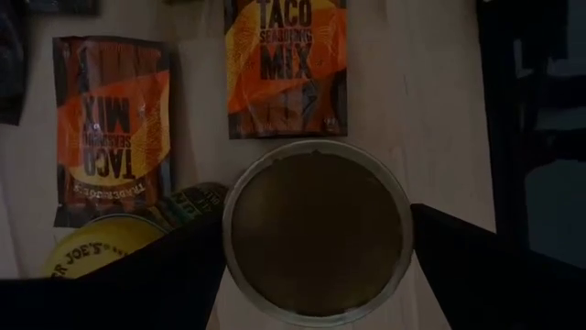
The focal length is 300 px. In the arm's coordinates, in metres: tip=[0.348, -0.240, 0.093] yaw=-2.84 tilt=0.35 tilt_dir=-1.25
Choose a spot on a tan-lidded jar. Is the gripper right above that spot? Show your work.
Tan-lidded jar: at (315, 233)
Where the gripper would land: (322, 219)
Error right in the picture ≈ -0.003 m
Error up in the picture ≈ -0.002 m
Picture right, in the arm's axes = (cos(yaw), sin(yaw)) = (cos(-2.84), sin(-2.84)) = (-0.955, -0.297)
Picture up, in the arm's axes = (-sin(yaw), cos(yaw)) = (0.297, -0.955)
Move = error right * picture right + error up * picture up = -0.003 * (-0.955, -0.297) + (-0.002) * (0.297, -0.955) = (0.002, 0.003) m
Goal = tip + move = (0.348, -0.240) + (0.002, 0.003) = (0.350, -0.237) m
Distance to move = sqrt(0.002^2 + 0.003^2) = 0.004 m
Lined up (within 0.02 m)? 0.004 < 0.02, so yes
